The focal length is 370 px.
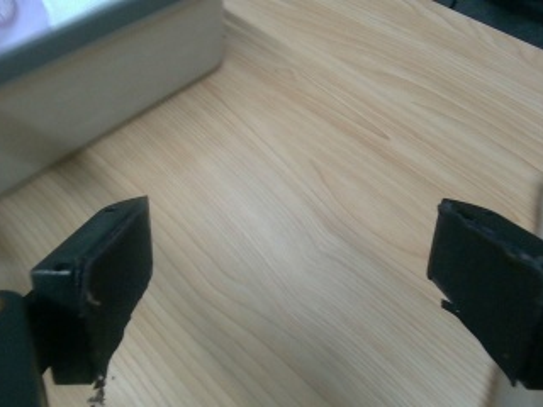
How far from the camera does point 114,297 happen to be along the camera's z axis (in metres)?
0.073

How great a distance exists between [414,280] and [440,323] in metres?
0.025

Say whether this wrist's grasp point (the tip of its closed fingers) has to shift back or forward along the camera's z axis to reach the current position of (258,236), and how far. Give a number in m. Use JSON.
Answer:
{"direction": "forward", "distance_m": 0.113}

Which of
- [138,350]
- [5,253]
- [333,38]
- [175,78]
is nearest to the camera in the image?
[138,350]

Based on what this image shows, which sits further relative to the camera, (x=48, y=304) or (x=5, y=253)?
(x=5, y=253)

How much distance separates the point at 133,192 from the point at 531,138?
0.949 ft

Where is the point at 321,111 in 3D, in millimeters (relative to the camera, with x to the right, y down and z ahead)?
(38, -71, 287)

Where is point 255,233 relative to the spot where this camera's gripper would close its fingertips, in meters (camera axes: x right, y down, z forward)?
(-0.014, 0.012, 0.114)

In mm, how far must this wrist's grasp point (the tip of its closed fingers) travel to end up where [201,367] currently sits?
112

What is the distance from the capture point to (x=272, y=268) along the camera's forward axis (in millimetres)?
215

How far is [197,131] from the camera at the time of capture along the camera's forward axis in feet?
0.887

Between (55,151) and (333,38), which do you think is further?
(333,38)

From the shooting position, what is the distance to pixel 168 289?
20.5cm

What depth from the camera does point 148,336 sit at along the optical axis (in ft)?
0.627

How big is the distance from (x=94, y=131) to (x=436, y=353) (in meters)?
0.252

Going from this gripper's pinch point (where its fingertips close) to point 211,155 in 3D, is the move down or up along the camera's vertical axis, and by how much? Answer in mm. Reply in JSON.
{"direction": "up", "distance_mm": 41}

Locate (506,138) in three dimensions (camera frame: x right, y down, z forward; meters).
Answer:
(0.173, -0.048, 0.279)

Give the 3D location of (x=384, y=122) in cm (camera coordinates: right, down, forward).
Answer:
(8.5, -6.1, 28.3)

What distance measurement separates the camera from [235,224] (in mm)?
230

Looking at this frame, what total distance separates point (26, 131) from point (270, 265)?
166 millimetres

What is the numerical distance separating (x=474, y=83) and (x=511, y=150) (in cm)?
7.2

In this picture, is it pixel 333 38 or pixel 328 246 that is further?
pixel 333 38

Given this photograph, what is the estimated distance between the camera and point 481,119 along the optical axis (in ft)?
0.948

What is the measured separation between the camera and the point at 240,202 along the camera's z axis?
9.39 inches

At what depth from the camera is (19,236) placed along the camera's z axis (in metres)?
0.218

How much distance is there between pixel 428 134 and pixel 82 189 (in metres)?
0.248

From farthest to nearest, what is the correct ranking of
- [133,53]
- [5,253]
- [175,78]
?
[175,78] → [133,53] → [5,253]
